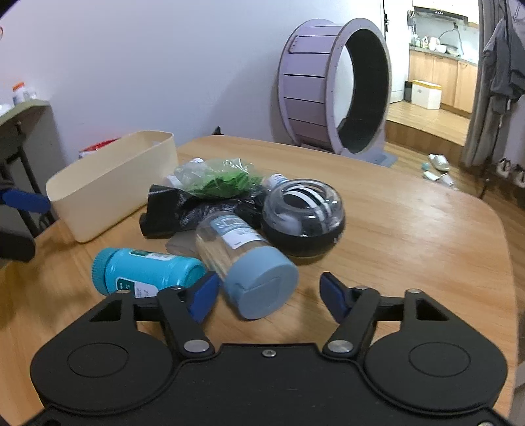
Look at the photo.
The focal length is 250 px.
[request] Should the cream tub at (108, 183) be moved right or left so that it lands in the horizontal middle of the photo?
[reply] right
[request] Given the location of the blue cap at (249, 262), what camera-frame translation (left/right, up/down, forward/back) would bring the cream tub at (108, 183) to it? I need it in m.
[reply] right by 0.180, then down by 0.068, then back by 0.097
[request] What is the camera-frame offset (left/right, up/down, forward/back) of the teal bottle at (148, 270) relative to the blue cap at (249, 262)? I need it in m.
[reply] left by 0.071, then down by 0.009, then forward by 0.002
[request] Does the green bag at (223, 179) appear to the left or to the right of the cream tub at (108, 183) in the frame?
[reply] right
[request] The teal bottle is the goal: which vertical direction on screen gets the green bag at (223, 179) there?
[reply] down
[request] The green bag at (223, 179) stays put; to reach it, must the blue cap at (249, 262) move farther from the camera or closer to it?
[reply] farther
